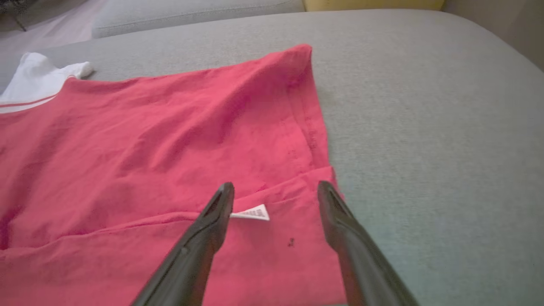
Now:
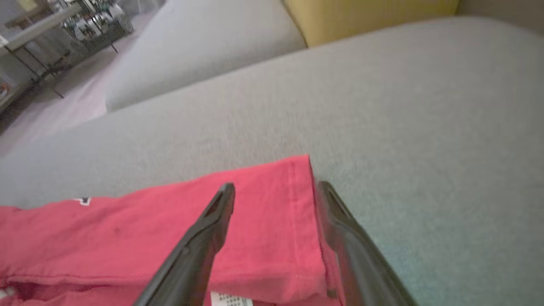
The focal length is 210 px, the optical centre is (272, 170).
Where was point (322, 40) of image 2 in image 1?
[322, 7]
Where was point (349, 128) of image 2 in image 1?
[343, 72]
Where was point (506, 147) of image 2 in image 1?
[456, 100]
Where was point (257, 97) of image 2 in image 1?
[264, 38]
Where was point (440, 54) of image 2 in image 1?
[422, 32]
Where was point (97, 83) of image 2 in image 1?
[67, 21]
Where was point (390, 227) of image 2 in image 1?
[366, 139]
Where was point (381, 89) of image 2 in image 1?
[372, 48]
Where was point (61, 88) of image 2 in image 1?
[25, 21]
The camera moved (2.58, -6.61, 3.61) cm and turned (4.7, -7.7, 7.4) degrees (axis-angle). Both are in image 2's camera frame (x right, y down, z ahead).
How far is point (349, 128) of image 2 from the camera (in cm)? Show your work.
In image 1: (343, 72)
Lens distortion: small
Corrected for the turn = (343, 72) rotated by (-4.7, 7.7, -7.4) degrees = (360, 78)
Shift in y = 78 - 128 = -50 px
Pixels from centre = 78 - 170 = -92 px
Depth = (focal length * move down - pixels from centre * move ahead) / shift = (210 * (-6.61) - (-92) * 3.61) / (-50) = (-1388.1 - (-332.12)) / (-50) = -1055.98 / (-50) = 21.1 cm
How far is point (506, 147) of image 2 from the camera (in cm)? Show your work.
In image 1: (456, 100)
Lens distortion: too large to triangulate
Depth by eye ≈ 15.9 cm
